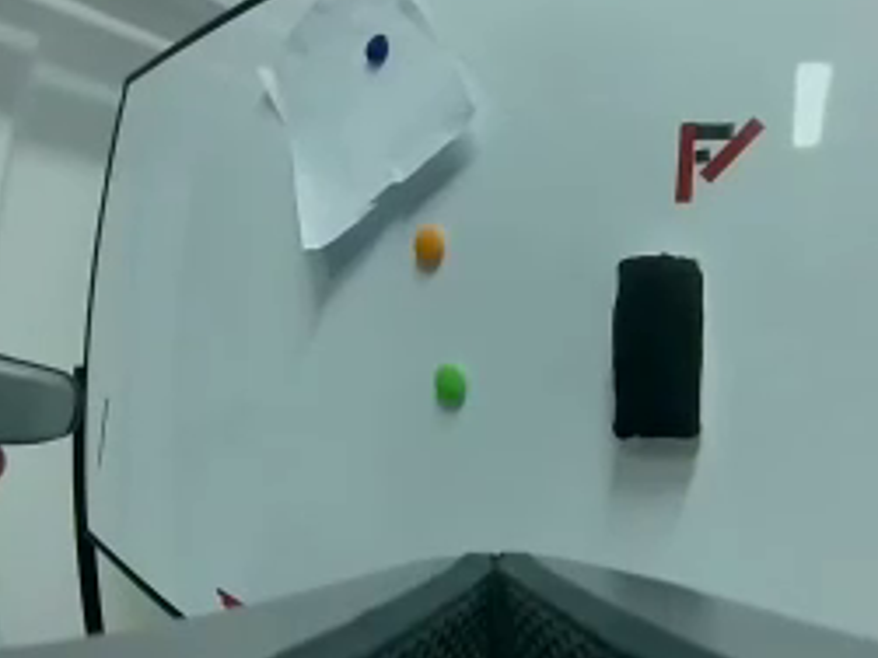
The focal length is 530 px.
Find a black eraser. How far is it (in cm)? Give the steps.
Location: (662, 288)
Endpoints: (657, 257), (657, 435)
Size in the image = 435 − 257 = 178 px
Actual size ≈ 11.0 cm
Distance from the camera = focal length × actual size / size in the image = 530 × 11.0 / 178 = 32.8 cm
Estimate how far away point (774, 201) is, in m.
0.317
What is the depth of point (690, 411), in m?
0.299
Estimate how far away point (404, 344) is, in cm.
45.5
